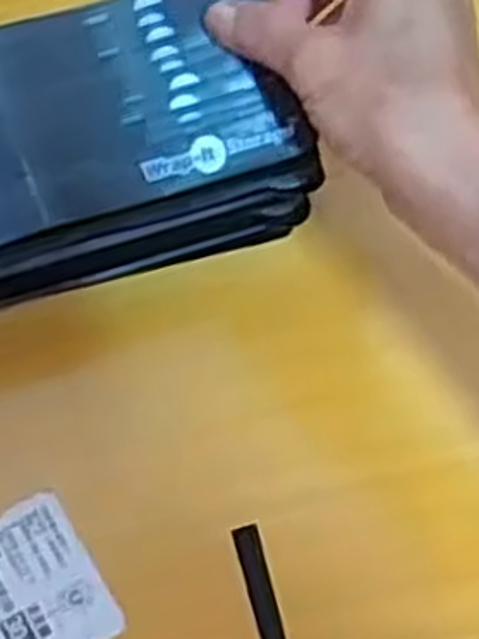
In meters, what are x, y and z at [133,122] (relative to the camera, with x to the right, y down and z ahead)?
(-0.038, -0.070, 0.400)

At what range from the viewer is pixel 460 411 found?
1.503 ft

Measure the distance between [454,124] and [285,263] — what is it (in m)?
0.15

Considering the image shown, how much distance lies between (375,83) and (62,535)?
0.20 metres

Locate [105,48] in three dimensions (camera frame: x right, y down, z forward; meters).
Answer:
(-0.049, -0.099, 0.412)

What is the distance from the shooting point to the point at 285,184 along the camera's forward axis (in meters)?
0.43

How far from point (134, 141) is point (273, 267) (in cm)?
10.8

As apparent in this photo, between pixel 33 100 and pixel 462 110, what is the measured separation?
152mm

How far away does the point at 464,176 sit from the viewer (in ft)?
1.12

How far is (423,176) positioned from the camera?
1.131ft

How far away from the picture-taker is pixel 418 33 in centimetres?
35.5

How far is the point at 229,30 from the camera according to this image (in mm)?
399

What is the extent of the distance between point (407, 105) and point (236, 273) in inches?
6.10

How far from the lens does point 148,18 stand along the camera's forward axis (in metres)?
0.41

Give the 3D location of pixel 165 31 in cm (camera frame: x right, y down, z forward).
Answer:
(-2.7, -10.5, 41.3)

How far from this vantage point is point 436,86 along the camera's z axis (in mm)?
351

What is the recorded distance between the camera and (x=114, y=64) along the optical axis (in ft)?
1.34
